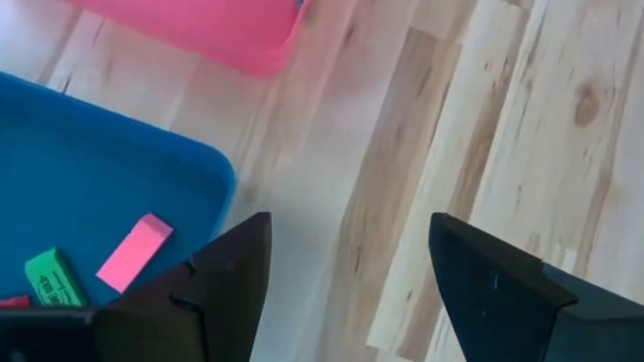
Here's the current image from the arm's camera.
1. Is the pink eraser at column 140, row 245 most distant from the right or left edge of the photo?
1. right 2. left
1. right
2. To bring the pink eraser at column 140, row 245 and the gripper together by moving only the gripper, which way should it go in the camera view: left or right?
1. left 2. right
1. left
